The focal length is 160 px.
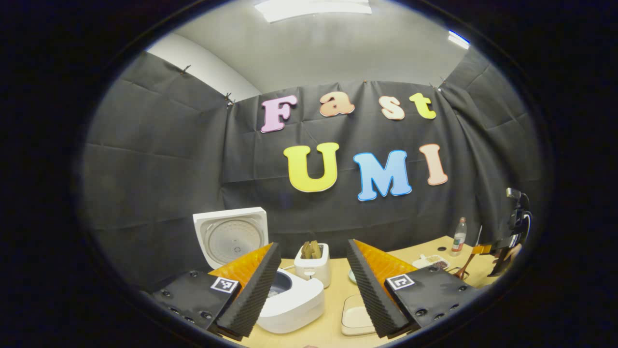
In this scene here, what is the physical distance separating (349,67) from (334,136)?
2224mm

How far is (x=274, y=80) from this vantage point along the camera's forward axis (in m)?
2.432

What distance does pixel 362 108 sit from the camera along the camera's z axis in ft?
3.146

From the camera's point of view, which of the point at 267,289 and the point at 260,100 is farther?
the point at 260,100

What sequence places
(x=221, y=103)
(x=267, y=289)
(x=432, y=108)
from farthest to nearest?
(x=221, y=103), (x=432, y=108), (x=267, y=289)

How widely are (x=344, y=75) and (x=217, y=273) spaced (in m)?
3.191

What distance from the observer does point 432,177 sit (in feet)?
2.584

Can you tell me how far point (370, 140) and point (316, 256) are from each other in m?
0.812

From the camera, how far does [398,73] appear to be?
1.899 metres

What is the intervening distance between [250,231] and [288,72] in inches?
115.86

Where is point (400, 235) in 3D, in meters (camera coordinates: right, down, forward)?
(0.572, 0.428, 0.792)

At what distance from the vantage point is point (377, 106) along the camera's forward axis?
3.093 feet

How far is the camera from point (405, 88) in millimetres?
930

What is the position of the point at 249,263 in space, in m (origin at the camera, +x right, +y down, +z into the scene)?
(-0.049, 0.080, 0.099)

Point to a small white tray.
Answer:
[355, 319]

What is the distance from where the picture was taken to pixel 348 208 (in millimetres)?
882

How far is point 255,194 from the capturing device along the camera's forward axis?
0.963 metres

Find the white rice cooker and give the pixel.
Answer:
[294,299]
